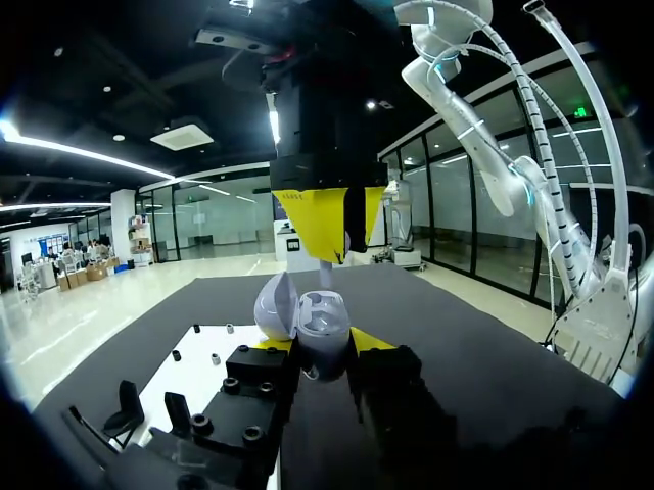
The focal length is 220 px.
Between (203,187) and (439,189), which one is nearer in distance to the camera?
(439,189)

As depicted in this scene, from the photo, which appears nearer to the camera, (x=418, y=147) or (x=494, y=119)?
(x=494, y=119)

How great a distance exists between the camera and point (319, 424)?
0.14m

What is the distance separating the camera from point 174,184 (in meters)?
4.49

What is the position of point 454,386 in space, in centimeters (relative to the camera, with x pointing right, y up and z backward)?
(12.5, -13.9, -15.7)

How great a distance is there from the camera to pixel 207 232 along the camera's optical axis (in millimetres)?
4679

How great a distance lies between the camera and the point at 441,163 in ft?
9.34

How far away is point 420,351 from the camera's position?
22.9 cm

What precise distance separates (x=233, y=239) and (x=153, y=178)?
9.875ft

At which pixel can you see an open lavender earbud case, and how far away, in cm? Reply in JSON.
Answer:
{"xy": [319, 325], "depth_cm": 10.3}

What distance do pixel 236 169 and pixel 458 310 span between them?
5364 millimetres

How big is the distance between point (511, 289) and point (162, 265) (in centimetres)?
641.8

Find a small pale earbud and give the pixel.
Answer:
[326,272]

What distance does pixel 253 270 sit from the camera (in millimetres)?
3380

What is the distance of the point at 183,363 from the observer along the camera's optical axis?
195 millimetres

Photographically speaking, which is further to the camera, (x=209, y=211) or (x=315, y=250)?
(x=209, y=211)

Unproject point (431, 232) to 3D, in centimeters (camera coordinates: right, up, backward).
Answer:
(166.8, 27.0, -325.3)

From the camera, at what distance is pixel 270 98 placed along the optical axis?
2276 mm

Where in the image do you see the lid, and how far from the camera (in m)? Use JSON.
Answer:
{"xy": [274, 306], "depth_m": 0.098}

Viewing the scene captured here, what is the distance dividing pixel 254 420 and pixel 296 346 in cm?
5.3
